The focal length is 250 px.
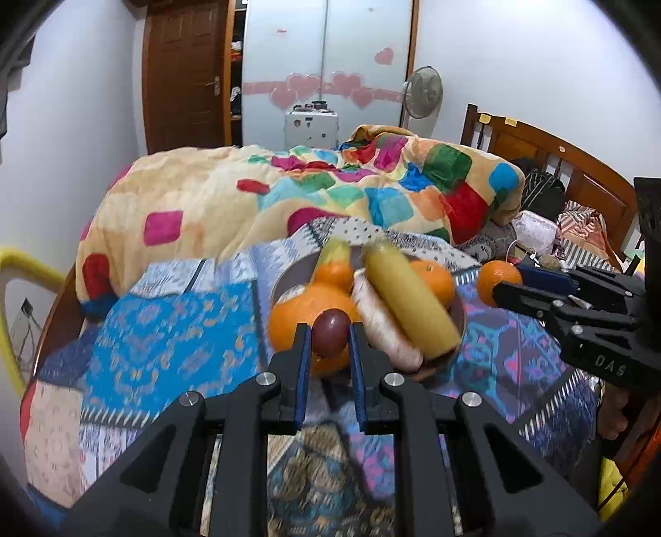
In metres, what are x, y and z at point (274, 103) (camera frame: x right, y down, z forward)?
(-0.431, -1.245, 1.613)

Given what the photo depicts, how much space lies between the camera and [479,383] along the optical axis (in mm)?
184

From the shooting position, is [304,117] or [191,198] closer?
[191,198]

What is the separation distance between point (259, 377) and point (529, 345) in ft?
0.944

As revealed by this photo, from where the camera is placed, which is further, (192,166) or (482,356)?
(192,166)

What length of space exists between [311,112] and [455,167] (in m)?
1.234

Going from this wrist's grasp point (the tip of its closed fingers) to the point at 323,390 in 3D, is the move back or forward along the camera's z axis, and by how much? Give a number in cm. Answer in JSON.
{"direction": "forward", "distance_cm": 5.5}

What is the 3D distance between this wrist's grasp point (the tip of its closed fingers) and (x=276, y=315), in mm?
48

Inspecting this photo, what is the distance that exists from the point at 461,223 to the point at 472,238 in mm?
67

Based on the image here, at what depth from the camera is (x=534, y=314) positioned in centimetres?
11.2

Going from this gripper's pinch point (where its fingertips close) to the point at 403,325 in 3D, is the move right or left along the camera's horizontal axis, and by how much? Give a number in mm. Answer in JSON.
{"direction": "right", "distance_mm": 57}

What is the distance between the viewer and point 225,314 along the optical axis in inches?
9.45

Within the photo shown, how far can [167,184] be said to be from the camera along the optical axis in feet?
1.669

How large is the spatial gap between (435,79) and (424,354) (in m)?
1.920

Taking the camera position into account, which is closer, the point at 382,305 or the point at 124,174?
the point at 382,305

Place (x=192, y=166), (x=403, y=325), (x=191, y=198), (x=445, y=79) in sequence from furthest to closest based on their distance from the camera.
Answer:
(x=445, y=79) > (x=192, y=166) > (x=191, y=198) > (x=403, y=325)

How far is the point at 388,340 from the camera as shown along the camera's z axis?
17.5cm

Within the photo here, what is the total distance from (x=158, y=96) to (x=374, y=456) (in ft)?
9.289

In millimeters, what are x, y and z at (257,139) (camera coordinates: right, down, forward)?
(-572, -985, 1746)

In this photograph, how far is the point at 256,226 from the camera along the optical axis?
0.438 m

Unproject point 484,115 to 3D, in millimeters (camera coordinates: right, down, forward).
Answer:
(959, -950, 1168)

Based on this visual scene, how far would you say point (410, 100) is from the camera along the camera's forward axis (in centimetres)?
139.7

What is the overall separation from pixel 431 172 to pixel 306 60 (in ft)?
5.160

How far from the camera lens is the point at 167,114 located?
174.2cm

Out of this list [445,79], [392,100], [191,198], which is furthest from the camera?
[392,100]

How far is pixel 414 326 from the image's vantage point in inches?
7.29

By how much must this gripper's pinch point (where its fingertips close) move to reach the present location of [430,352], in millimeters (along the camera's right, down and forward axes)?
(75, 31, 45)
